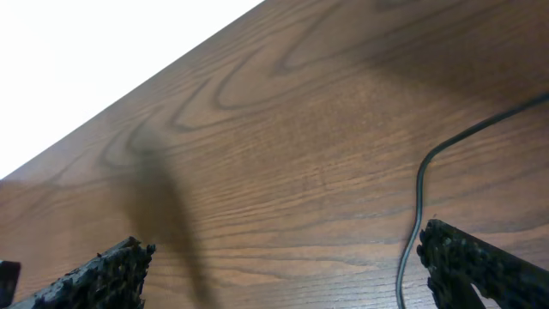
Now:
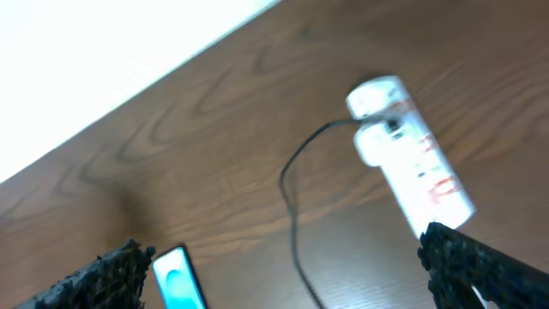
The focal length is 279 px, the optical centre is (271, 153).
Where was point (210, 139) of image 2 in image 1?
[297, 107]
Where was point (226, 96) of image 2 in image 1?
[327, 45]
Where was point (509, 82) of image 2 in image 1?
out of view
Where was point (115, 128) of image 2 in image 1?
[170, 87]
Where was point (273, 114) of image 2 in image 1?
[405, 72]
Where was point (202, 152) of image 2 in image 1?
[282, 124]
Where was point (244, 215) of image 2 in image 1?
[341, 223]
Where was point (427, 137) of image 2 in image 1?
out of view
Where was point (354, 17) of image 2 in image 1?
out of view
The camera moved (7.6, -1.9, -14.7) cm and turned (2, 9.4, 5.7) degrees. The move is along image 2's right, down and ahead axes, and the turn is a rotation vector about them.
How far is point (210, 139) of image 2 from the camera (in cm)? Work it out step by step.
Match in image 1: (297, 107)
Lens distortion: small
Without the rotation = (297, 107) rotated by (-2, -9.4, -5.7) degrees = (247, 117)
Disparity in x = 247 − 210 = 37 px
Pixels from centre = 247 − 271 = -24 px
Depth = (focal length × move right − pixels from centre × move ahead) / disparity = (279 × 7.6 − (-24) × (-14.7)) / 37 = (2120.4 − 352.8) / 37 = 1767.6 / 37 = 47.8 cm
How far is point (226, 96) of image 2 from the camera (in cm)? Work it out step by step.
Match in image 1: (327, 45)
Lens distortion: small
Without the rotation = (327, 45) rotated by (-2, -9.4, -5.7) degrees = (270, 55)
Disparity in x = 270 − 226 = 44 px
Pixels from centre = 270 − 271 = -1 px
Depth = (focal length × move right − pixels from centre × move ahead) / disparity = (279 × 7.6 − (-1) × (-14.7)) / 44 = (2120.4 − 14.7) / 44 = 2105.7 / 44 = 47.9 cm
